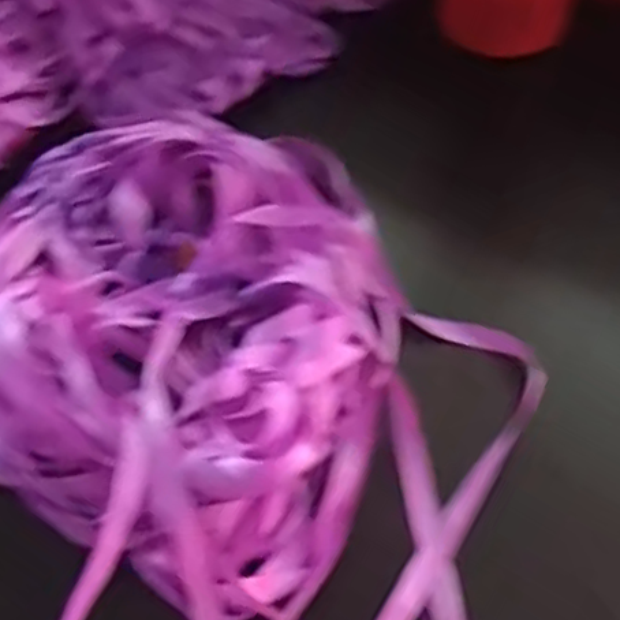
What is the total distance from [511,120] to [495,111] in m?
0.011

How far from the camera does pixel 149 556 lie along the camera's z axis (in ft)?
1.144

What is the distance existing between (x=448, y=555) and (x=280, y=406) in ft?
0.287

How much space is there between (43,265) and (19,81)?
5.01 inches

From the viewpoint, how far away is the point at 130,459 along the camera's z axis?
0.330m

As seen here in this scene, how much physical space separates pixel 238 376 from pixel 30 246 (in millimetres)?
148

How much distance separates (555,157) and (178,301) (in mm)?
262

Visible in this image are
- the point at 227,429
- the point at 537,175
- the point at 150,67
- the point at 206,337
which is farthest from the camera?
the point at 537,175

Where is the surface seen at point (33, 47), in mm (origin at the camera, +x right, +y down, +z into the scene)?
(-159, -151, 522)

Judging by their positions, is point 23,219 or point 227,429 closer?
point 227,429

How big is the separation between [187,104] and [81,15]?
82 millimetres

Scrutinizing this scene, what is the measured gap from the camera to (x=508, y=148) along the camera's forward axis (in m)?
0.557

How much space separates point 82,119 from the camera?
507mm

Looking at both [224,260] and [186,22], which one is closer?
[224,260]

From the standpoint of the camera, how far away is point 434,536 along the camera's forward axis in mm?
353

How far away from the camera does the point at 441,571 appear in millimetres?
344

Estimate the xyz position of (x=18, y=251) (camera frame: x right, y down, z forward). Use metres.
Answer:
(-0.137, -0.027, 0.425)

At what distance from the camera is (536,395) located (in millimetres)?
385

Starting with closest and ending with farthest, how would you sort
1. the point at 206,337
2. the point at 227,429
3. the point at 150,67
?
1. the point at 227,429
2. the point at 206,337
3. the point at 150,67

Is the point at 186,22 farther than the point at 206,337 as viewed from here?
Yes

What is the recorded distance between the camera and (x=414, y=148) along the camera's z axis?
1.872 feet

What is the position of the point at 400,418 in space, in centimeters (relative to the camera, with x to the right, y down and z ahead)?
(3.7, 4.4, 37.2)

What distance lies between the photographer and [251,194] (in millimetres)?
418
